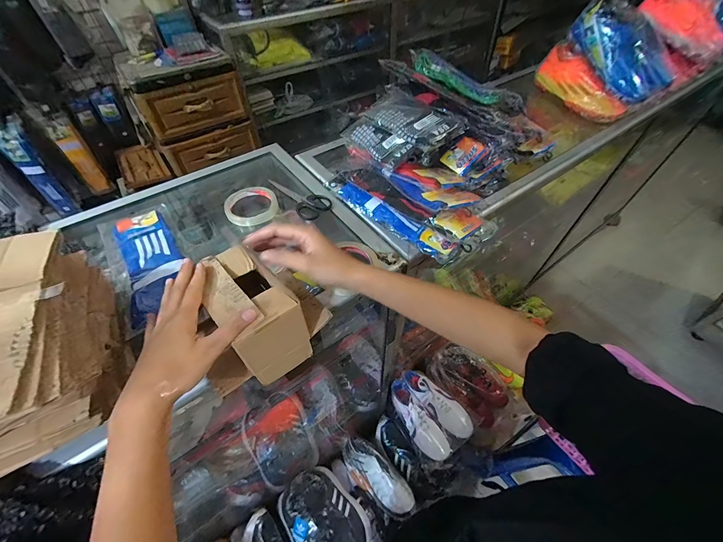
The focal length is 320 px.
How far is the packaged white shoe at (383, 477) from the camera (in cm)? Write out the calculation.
Edge pixels: (344, 444), (414, 511)
True size across the line of sight ≈ 29.4 cm
Size in the image = sqrt((414 - 344)^2 + (511 - 444)^2) = 97 px
Depth = focal length * true size / size in the image = 320 * 29.4 / 97 = 97.0 cm
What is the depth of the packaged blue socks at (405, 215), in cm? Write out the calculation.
Edge pixels: (340, 173), (452, 258)
True size across the line of sight ≈ 24.4 cm
Size in the image = sqrt((452 - 340)^2 + (258 - 173)^2) = 141 px
Depth = focal length * true size / size in the image = 320 * 24.4 / 141 = 55.4 cm
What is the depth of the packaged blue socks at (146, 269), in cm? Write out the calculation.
Edge pixels: (103, 223), (139, 332)
True size across the line of sight ≈ 17.5 cm
Size in the image = sqrt((139 - 103)^2 + (332 - 223)^2) = 115 px
Depth = focal length * true size / size in the image = 320 * 17.5 / 115 = 48.7 cm
